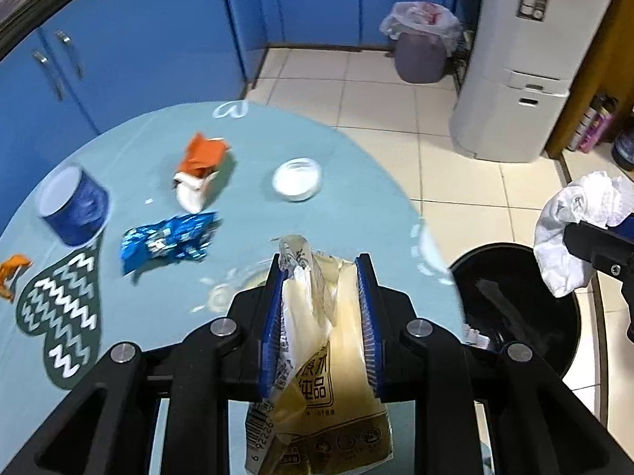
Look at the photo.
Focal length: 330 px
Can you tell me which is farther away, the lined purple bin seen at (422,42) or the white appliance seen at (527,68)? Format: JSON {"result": "lined purple bin"}
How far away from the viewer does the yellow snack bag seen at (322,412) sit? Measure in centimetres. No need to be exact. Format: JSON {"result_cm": 8}
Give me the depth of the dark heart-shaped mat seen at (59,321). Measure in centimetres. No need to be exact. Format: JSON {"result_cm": 22}
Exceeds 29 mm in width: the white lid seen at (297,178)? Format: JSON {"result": true}
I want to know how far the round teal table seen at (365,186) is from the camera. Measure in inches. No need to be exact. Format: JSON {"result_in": 11}
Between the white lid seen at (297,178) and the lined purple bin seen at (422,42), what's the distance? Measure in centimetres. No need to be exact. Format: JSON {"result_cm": 112}
